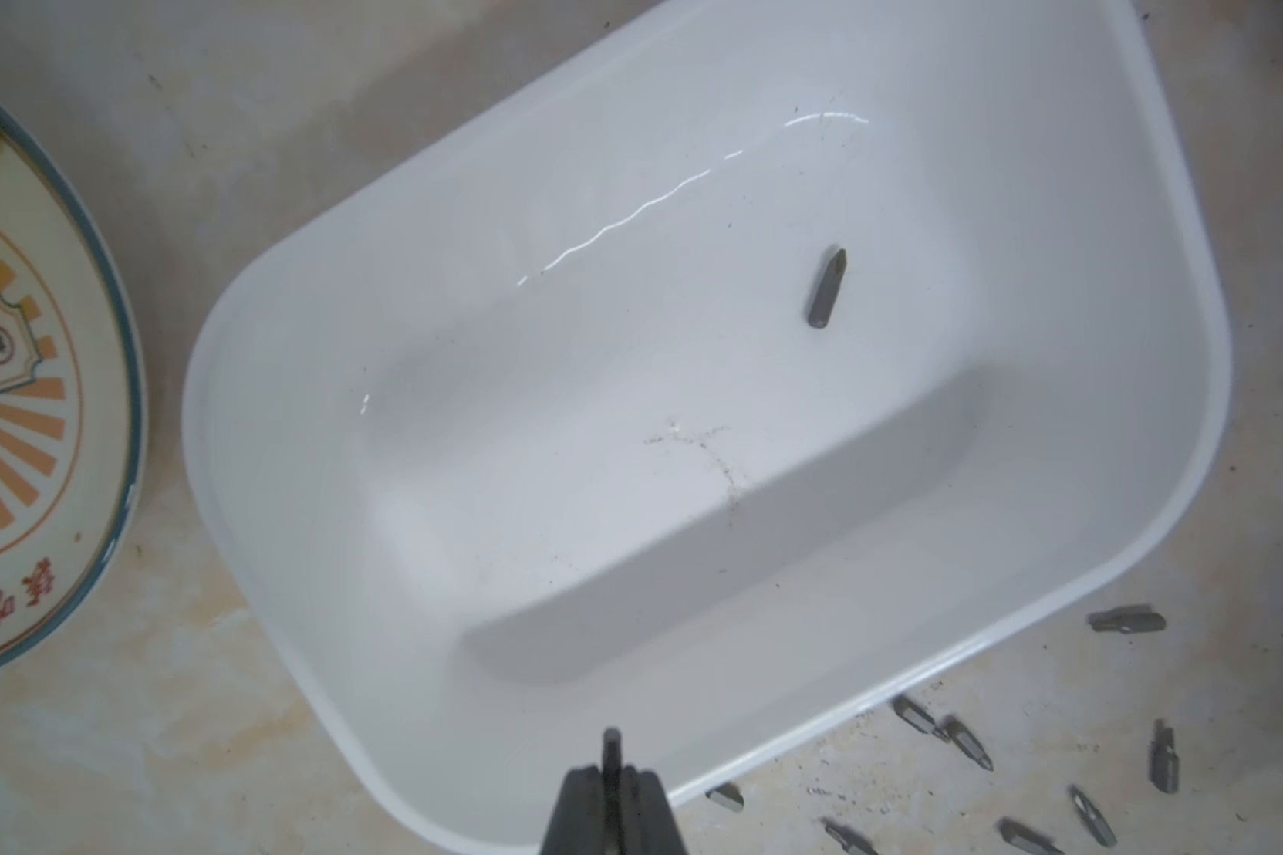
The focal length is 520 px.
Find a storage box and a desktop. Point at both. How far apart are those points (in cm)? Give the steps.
Storage box: pixel (214, 448), depth ≈ 12.9 cm
Desktop: pixel (79, 802), depth ≈ 20.8 cm
Offset in the image plane ≈ 17.1 cm
Depth offset = 20.8 - 12.9 = 7.9 cm
Straight-line distance = sqrt(offset in the image plane^2 + depth offset^2) = sqrt(17.1^2 + 7.9^2) = 18.8 cm
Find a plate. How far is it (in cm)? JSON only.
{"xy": [135, 416], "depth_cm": 16.6}
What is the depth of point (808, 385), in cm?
18.3
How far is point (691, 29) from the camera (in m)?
0.118
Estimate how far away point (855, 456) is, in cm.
18.6
